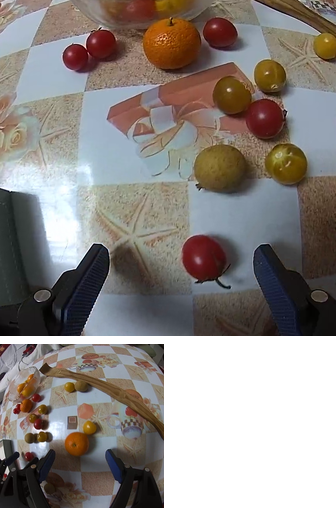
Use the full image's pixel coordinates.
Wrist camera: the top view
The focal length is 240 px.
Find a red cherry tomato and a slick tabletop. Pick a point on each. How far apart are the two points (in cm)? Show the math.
Red cherry tomato: pixel (204, 257), depth ≈ 10.9 cm
Slick tabletop: pixel (116, 167), depth ≈ 13.6 cm
Difference across the image ≈ 6.5 cm
Depth difference = 13.6 − 10.9 = 2.7 cm
Straight-line distance = √(difference across the image² + depth difference²) = √(6.5² + 2.7²) = 7.0 cm
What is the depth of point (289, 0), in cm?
15.7
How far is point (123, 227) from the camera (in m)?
0.130
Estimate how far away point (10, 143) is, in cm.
14.0
